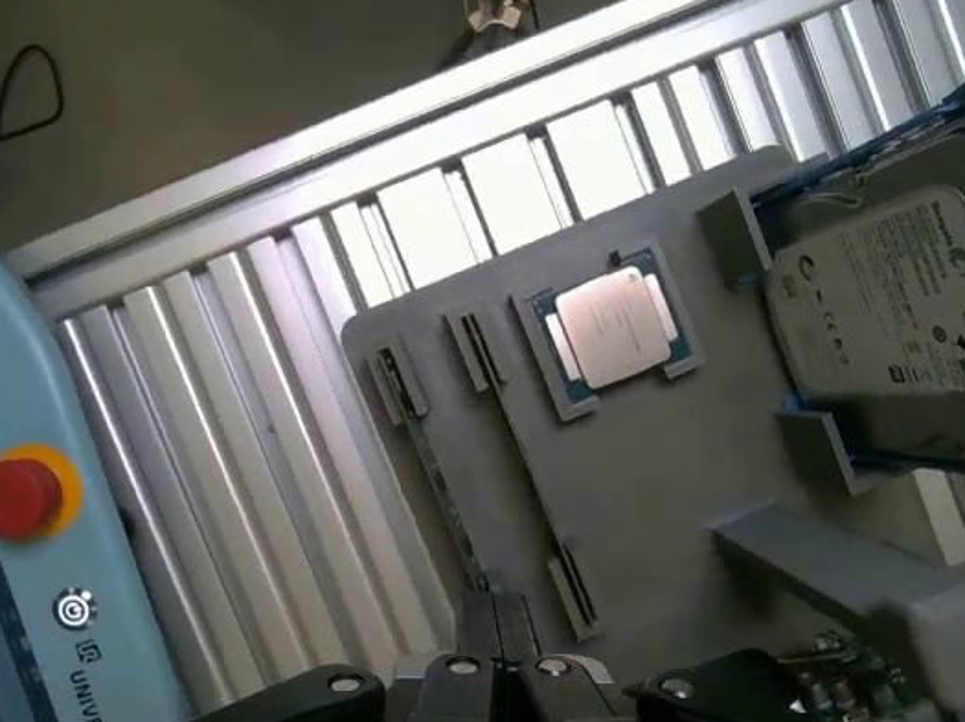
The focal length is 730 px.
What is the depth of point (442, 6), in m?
1.142
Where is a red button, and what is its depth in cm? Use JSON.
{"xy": [15, 500], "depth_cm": 26.1}
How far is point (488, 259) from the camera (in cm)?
31.0
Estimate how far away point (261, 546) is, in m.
0.324
